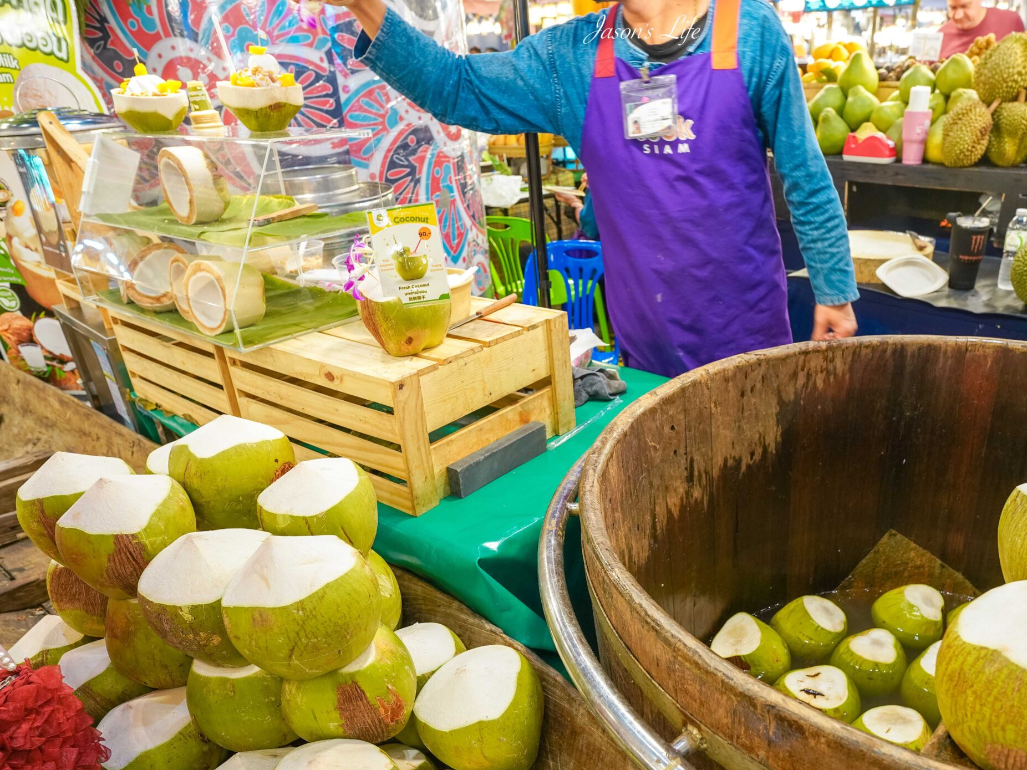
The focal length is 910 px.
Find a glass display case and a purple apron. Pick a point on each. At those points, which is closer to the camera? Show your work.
Glass display case: at (223, 231), depth ≈ 127.8 cm
Purple apron: at (686, 213), depth ≈ 160.6 cm
Depths: 127.8 < 160.6
Closer: glass display case
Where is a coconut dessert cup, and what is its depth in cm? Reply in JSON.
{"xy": [261, 93], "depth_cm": 142.0}
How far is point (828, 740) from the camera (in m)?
0.588
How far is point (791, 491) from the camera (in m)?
1.125
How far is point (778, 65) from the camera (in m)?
1.492
